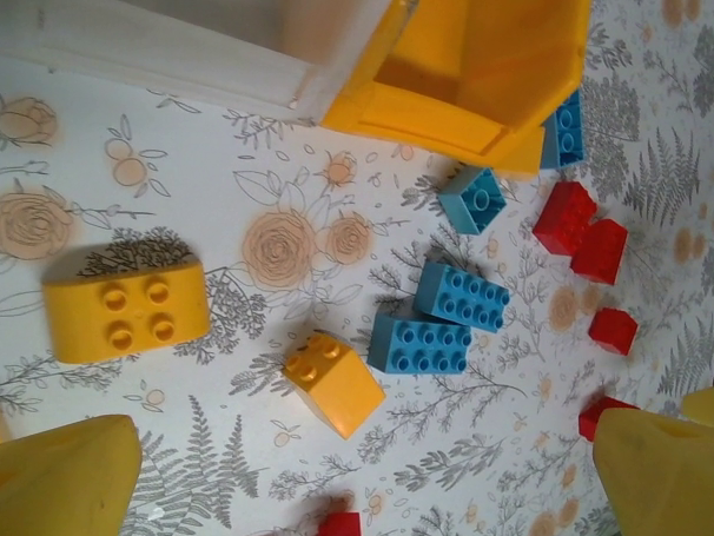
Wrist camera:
The camera's distance to the smaller yellow brick at [334, 382] comes out to 22.7 centimetres.
The range from the camera to the yellow four-stud brick at [123, 309] is 17.9 centimetres.
Looking at the spot at pixel [394, 467] and the spot at pixel [129, 497], the one further back is the spot at pixel [394, 467].
The distance of the yellow four-stud brick at [123, 309] from the spot at pixel [78, 338] is about 2.1 centimetres.
From the look of it, the spot at pixel [239, 121] is 21.8 centimetres from the camera.
The distance from the camera to the spot at pixel [423, 203] is 28.5 centimetres.
The camera's distance to the spot at pixel [503, 501] comes out to 37.0 centimetres.
